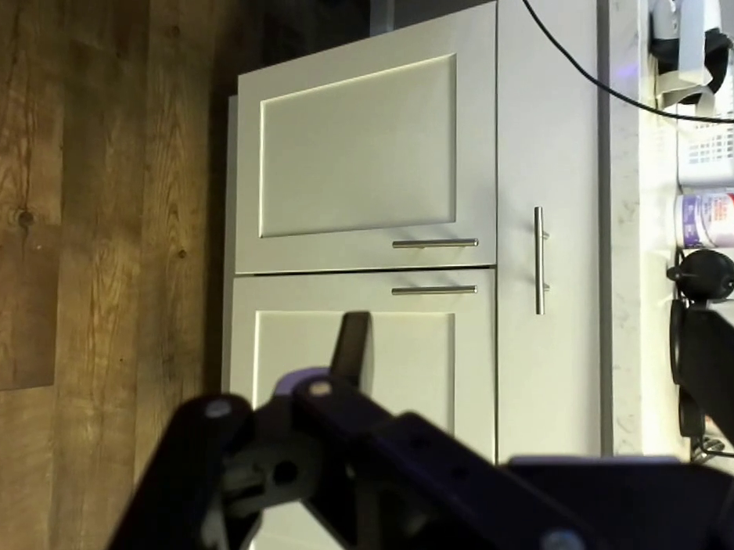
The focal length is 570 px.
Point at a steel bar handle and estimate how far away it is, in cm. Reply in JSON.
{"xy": [540, 229], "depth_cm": 81.8}
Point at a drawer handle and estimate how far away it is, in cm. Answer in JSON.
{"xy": [436, 290], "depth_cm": 93.3}
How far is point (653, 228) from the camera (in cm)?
80.3
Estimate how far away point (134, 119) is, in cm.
113.4
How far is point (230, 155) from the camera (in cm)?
131.7
